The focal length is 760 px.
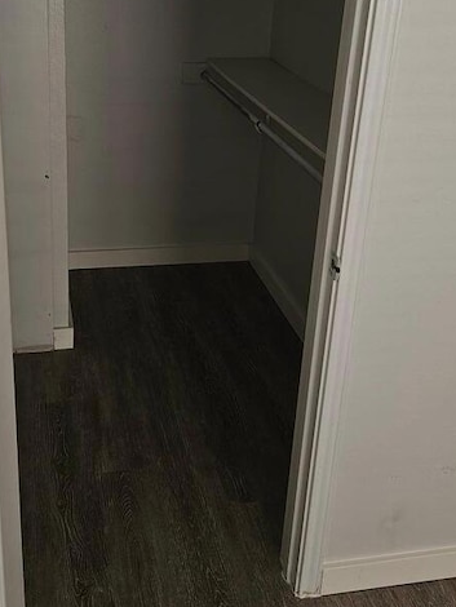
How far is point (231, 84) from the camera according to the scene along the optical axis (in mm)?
2832

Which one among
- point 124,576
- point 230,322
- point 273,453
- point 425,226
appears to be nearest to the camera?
point 425,226

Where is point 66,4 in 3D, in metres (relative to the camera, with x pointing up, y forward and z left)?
(1.19, 2.88, 0.64)

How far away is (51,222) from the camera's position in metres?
2.61

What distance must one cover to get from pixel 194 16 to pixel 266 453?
180cm

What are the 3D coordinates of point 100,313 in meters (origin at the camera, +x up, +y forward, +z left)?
(-0.04, 3.10, 0.52)

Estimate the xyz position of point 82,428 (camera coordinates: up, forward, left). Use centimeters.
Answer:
(-39, 246, 47)

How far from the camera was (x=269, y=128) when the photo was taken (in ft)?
8.46

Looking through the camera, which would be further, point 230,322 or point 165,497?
point 230,322

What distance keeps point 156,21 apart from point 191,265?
1.14 metres

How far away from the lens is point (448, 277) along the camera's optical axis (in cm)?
167

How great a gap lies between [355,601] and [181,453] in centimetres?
67

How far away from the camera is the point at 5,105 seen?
2.39 m

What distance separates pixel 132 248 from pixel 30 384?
102 cm

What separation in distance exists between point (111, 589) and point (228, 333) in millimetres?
1274

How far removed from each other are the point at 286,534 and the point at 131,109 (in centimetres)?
192

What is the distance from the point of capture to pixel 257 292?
3371 millimetres

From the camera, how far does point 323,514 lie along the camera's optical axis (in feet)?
6.15

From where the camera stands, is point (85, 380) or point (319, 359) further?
point (85, 380)

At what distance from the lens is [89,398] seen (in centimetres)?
259

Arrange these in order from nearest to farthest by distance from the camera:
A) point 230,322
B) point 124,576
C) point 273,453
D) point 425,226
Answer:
point 425,226 → point 124,576 → point 273,453 → point 230,322

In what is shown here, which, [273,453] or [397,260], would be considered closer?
[397,260]

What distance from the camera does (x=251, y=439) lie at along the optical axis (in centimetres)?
247
